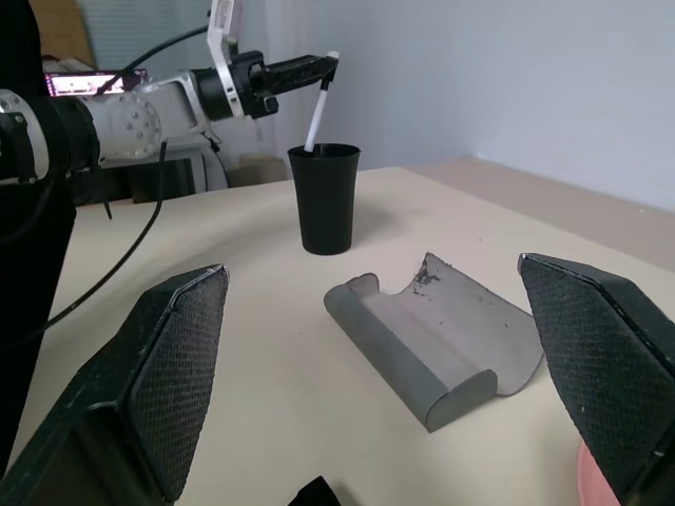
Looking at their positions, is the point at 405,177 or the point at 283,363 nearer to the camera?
the point at 283,363

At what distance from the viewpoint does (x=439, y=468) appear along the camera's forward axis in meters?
0.234

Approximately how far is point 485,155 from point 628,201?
0.912 feet

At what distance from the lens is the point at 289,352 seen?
0.330m

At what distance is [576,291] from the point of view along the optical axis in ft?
0.258

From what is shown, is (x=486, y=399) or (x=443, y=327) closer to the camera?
(x=486, y=399)

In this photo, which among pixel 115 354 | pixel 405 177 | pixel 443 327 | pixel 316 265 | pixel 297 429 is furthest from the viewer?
pixel 405 177

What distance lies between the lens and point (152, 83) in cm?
37.8

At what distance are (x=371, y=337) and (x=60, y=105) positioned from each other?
299mm

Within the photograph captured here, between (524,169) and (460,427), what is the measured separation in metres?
0.640

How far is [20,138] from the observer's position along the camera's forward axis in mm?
289

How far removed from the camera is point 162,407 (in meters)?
0.065

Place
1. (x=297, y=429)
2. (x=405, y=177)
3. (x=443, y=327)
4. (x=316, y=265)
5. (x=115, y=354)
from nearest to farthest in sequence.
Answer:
(x=115, y=354) < (x=297, y=429) < (x=443, y=327) < (x=316, y=265) < (x=405, y=177)

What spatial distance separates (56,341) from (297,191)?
0.864 feet

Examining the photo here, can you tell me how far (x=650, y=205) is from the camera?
0.598m

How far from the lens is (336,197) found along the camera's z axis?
0.457 m

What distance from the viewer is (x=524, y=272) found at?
0.099 metres

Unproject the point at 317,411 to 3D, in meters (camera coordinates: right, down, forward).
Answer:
(-0.010, 0.106, 0.274)

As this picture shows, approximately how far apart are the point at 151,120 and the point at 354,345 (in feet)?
0.880

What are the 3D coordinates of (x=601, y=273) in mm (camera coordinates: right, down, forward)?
(51, 4, 78)

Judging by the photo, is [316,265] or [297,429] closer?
[297,429]

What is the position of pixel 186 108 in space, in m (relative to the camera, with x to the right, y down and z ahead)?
(-0.139, -0.138, 0.393)

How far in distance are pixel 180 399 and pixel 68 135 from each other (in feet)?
1.075
